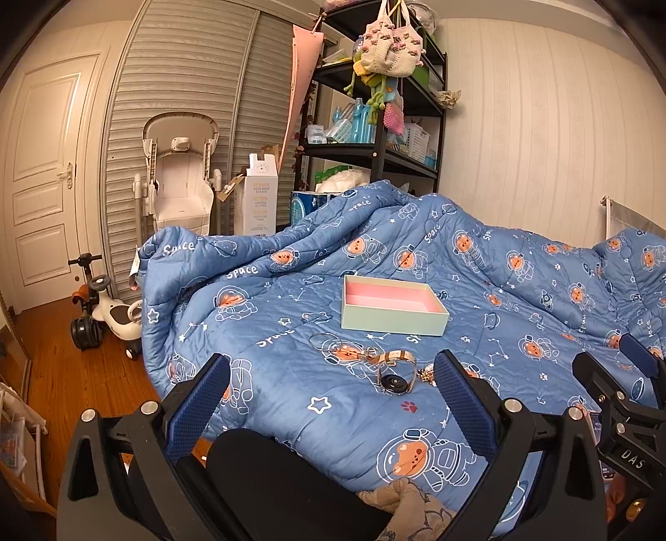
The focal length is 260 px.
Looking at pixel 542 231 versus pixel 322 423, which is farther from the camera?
pixel 542 231

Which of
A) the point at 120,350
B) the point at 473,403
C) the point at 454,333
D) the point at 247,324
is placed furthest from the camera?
the point at 120,350

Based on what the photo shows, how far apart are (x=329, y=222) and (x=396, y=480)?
0.672 meters

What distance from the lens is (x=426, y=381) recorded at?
1.103 feet

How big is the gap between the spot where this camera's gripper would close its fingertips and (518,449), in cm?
10.1

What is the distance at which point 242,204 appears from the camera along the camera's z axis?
817mm

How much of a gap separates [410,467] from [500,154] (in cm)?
166.4

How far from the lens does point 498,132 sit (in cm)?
113.4

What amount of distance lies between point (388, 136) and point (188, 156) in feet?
3.709

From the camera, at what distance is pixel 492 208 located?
1.307 meters

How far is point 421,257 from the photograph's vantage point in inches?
26.76

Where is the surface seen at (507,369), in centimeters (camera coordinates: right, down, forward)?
(31.6, 16.1, 36.1)

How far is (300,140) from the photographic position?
1152mm

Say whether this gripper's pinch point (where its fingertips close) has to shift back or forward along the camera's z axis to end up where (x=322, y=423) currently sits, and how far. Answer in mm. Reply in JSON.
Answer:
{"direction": "forward", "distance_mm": 122}

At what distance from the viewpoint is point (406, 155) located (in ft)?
3.577

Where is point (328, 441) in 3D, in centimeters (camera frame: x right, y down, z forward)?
(-0.5, 17.4, 23.6)

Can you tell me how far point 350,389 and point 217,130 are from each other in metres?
1.613

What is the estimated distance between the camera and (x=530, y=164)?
1058 mm

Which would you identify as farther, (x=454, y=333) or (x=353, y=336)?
(x=454, y=333)

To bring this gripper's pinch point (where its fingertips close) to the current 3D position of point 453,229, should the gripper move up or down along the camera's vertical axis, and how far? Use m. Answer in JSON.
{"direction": "up", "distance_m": 0.186}

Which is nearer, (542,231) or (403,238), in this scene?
(403,238)

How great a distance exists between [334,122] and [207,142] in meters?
0.765

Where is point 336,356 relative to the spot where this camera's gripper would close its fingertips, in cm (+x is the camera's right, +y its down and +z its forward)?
(0.6, 7.7, 23.3)

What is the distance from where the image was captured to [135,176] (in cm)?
97.2

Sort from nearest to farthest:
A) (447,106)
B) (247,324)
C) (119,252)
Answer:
(247,324) < (119,252) < (447,106)

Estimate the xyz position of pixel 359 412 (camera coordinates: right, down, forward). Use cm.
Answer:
(3.1, 15.3, 26.6)

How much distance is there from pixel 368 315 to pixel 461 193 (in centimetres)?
138.9
